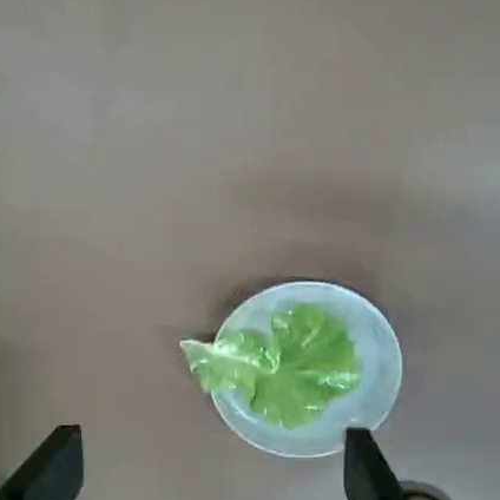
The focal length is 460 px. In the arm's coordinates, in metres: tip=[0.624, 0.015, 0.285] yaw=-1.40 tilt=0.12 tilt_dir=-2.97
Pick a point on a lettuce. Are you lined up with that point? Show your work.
Lettuce: pixel (277, 361)
Going straight down, the gripper lands at: (236, 265)
Error right in the image ≈ 0.040 m
Error up in the image ≈ -0.093 m
Image right, in the arm's axes = (cos(yaw), sin(yaw)) = (cos(-1.40), sin(-1.40)) = (0.170, -0.985)
Image up, in the arm's axes = (-sin(yaw), cos(yaw)) = (0.985, 0.170)
Move = error right × image right + error up × image up = 0.040 × (0.170, -0.985) + (-0.093) × (0.985, 0.170) = (-0.085, -0.055) m
Target = tip + move = (0.624, 0.015) + (-0.085, -0.055) = (0.539, -0.040) m
Distance to move = √((-0.085)² + (-0.055)²) = 0.101 m
Lined up (within 0.02 m)? 0.101 ≥ 0.02, so no
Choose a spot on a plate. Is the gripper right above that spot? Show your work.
Plate: pixel (376, 363)
Going straight down, the gripper lands at: (236, 265)
Error right in the image ≈ 0.136 m
Error up in the image ≈ -0.094 m
Image right, in the arm's axes = (cos(yaw), sin(yaw)) = (cos(-1.40), sin(-1.40)) = (0.170, -0.985)
Image up, in the arm's axes = (-sin(yaw), cos(yaw)) = (0.985, 0.170)
Move = error right × image right + error up × image up = 0.136 × (0.170, -0.985) + (-0.094) × (0.985, 0.170) = (-0.069, -0.150) m
Target = tip + move = (0.624, 0.015) + (-0.069, -0.150) = (0.555, -0.135) m
Distance to move = √((-0.069)² + (-0.150)²) = 0.165 m
Lined up (within 0.02 m)? 0.165 ≥ 0.02, so no
